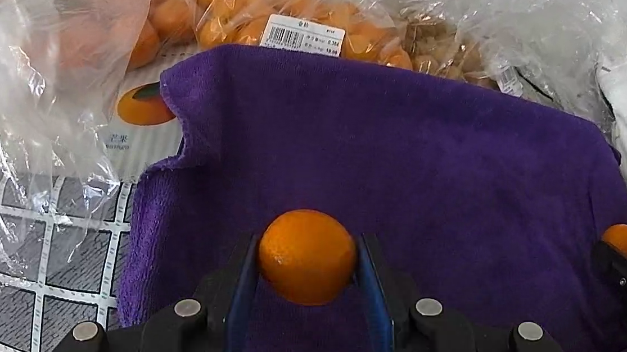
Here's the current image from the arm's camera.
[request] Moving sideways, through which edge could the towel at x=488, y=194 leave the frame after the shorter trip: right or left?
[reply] Right
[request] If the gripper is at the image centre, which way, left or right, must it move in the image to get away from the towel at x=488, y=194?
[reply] Left
